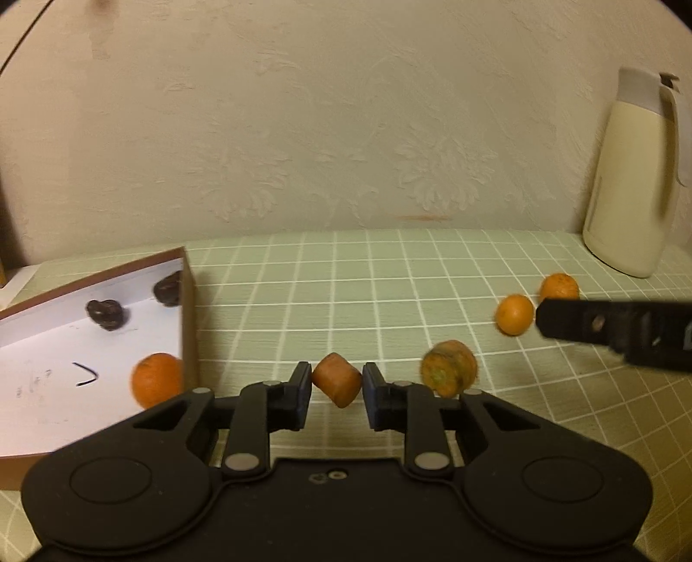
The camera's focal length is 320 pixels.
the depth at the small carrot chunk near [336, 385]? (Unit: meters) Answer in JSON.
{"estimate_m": 0.132}
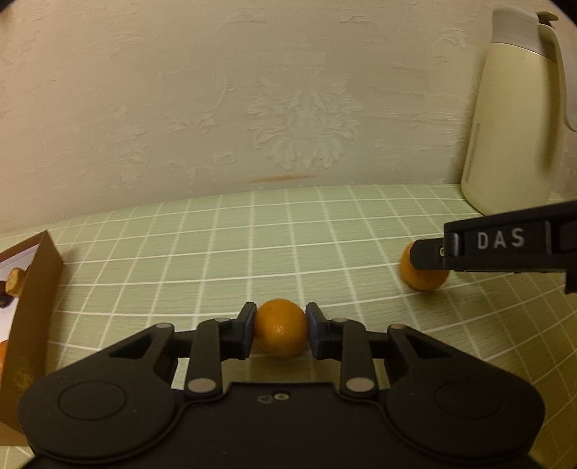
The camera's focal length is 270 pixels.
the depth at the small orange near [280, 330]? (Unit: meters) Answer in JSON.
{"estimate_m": 0.124}
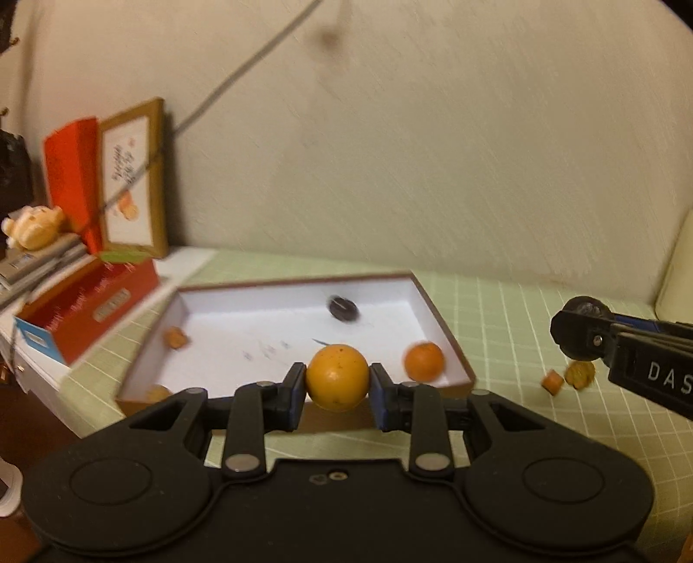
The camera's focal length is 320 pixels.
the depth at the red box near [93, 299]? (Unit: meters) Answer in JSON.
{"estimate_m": 0.349}
